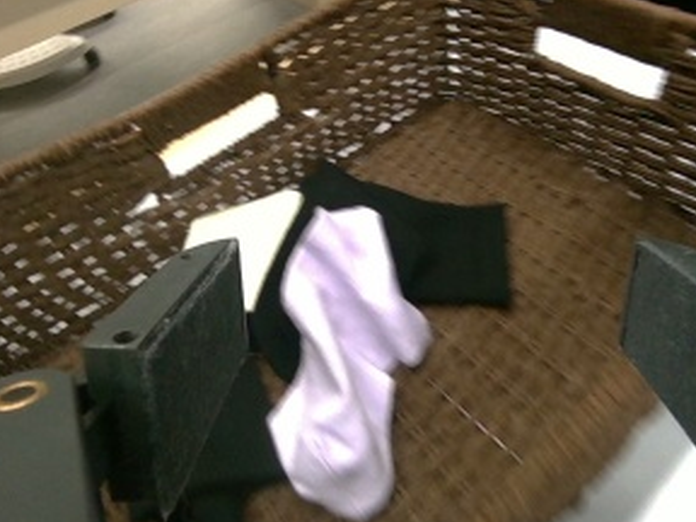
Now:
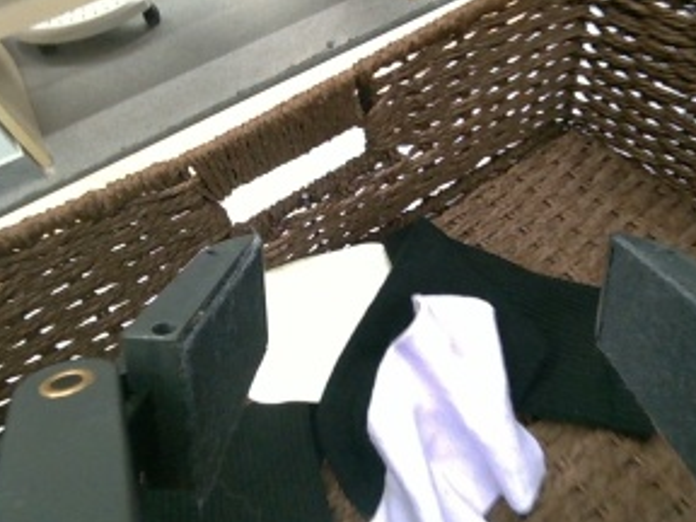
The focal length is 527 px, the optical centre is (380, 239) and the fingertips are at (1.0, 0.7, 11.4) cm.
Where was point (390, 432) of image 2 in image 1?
[303, 311]
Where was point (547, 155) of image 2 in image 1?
[433, 119]
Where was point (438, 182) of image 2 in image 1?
[345, 143]
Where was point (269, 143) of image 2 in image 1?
[196, 104]
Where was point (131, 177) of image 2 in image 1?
[85, 131]
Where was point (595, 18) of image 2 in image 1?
[454, 3]
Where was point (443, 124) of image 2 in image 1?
[340, 92]
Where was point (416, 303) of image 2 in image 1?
[319, 216]
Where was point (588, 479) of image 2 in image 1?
[463, 340]
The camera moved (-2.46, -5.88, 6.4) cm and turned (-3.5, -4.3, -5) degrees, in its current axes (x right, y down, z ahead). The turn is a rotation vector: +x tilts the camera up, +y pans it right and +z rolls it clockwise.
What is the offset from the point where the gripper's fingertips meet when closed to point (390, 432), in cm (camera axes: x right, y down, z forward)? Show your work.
Match in image 1: (303, 311)
Lens distortion: small
Corrected for the turn = (303, 311) rotated by (3.5, 4.3, 5) degrees = (339, 273)
Disparity in y = 273 - 432 = -159 px
Pixels from centre = 273 - 239 = 34 px
Depth = (focal length * move down - pixels from centre * move ahead) / disparity = (527 * (-5.88) - 34 * 6.4) / (-159) = (-3098.76 - 217.6) / (-159) = -3316.36 / (-159) = 20.9 cm
Right of the camera = (x - centre x) * depth / focal length = (390 - 380) * 20.9 / 527 = 0.4 cm
Down from the camera = (y - centre y) * depth / focal length = (432 - 239) * 20.9 / 527 = 7.7 cm
From the fingertips = (right, down, depth) - fingertips = (0.4, 7.7, 20.9) - (1.0, 0.7, 11.4) = (-0.6, 7.0, 9.5) cm
Between the fingers? no
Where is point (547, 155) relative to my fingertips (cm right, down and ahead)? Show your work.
Match in image 1: (433, 119)
Lens distortion: small
Corrected for the turn = (433, 119) rotated by (3.5, 4.3, 5) degrees = (486, 90)
Disparity in y = 90 - 155 = -65 px
Pixels from centre = 90 - 239 = -149 px
Depth = (focal length * move down - pixels from centre * move ahead) / disparity = (527 * (-5.88) - (-149) * 6.4) / (-65) = (-3098.76 - (-953.6)) / (-65) = -2145.16 / (-65) = 33.0 cm
Right of the camera = (x - centre x) * depth / focal length = (547 - 380) * 33.0 / 527 = 10.5 cm
Down from the camera = (y - centre y) * depth / focal length = (155 - 239) * 33.0 / 527 = -5.3 cm
From the fingertips = (right, down, depth) - fingertips = (10.5, -5.3, 33.0) - (1.0, 0.7, 11.4) = (9.5, -6.0, 21.6) cm
Between the fingers? no
